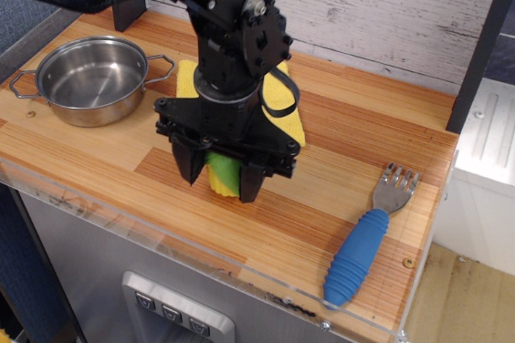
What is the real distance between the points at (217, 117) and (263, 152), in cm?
4.3
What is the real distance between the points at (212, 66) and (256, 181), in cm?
9.7
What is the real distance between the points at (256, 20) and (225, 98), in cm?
5.9
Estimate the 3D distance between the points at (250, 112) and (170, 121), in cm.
6.2
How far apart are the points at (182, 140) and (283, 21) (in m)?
0.111
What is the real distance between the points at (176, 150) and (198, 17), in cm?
10.8
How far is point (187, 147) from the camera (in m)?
0.375
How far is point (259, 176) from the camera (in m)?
0.366
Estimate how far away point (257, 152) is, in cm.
36.4
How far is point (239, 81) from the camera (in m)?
0.315
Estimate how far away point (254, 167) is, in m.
0.362
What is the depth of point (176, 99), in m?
0.378
